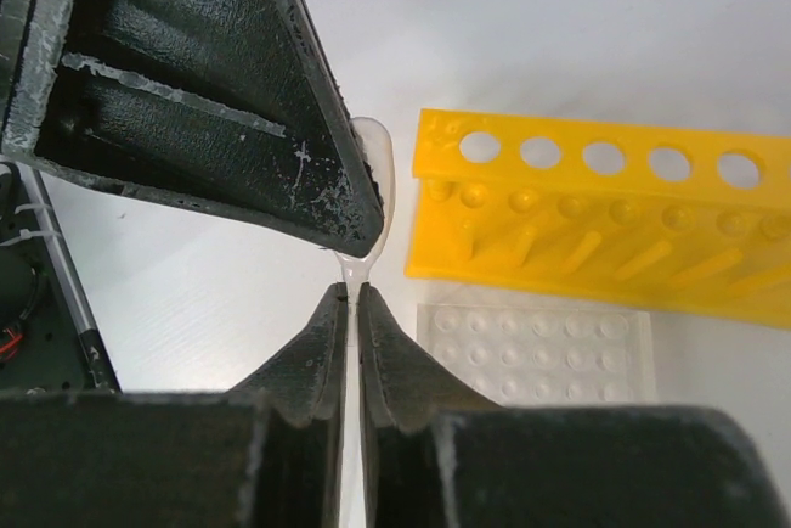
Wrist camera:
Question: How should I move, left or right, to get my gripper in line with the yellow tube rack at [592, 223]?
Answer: right

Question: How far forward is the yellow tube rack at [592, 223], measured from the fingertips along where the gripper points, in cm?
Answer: 13.6 centimetres

